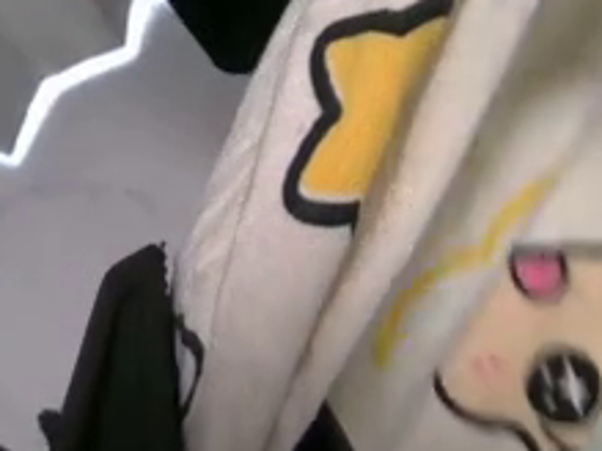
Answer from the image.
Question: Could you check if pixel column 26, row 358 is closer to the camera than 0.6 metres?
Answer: Nope

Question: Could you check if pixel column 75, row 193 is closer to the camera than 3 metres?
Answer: Yep

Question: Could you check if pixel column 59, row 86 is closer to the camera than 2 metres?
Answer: Yep

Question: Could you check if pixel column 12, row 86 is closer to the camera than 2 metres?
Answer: Yep

